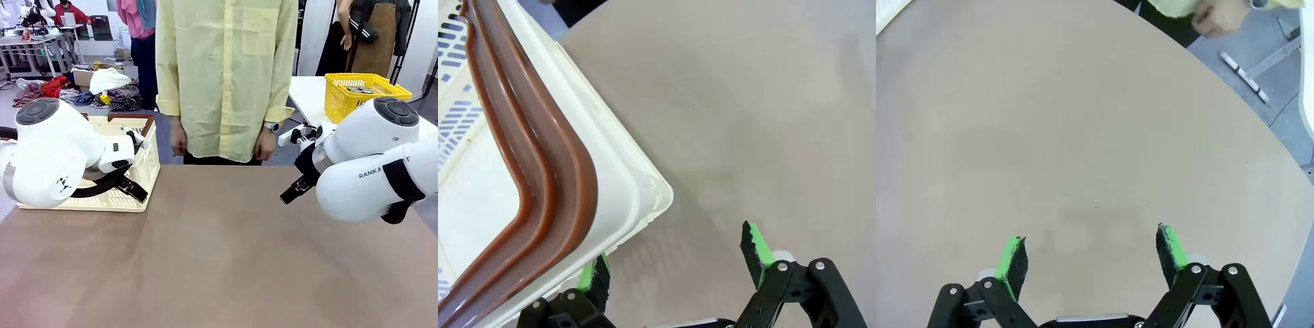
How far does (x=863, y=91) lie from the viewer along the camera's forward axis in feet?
0.725

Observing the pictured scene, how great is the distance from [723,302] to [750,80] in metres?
0.238

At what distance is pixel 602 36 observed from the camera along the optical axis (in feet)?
0.921

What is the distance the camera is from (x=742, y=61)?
249mm

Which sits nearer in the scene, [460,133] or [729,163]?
[729,163]

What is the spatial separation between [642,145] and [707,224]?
0.340 ft

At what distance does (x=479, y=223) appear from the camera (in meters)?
0.278

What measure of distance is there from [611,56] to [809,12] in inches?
10.85

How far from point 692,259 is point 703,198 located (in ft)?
0.206

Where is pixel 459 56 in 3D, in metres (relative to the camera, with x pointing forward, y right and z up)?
(0.178, -0.207, 0.117)

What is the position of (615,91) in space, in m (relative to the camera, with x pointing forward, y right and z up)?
(0.268, -0.048, 0.086)

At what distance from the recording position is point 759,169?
0.235m

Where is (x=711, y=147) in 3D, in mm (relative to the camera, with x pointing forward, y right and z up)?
(245, 55, 21)

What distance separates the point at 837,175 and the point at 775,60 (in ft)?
0.482

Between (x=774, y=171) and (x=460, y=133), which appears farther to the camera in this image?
(x=460, y=133)

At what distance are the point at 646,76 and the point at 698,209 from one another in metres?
0.154

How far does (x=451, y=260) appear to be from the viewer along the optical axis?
0.283m

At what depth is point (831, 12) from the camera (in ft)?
0.775

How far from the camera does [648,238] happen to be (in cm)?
24.5

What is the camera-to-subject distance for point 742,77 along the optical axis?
0.811ft

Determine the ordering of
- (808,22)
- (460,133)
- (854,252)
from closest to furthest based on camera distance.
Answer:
(854,252) → (808,22) → (460,133)

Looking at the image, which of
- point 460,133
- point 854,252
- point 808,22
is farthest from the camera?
point 460,133

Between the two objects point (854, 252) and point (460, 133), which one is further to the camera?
point (460, 133)
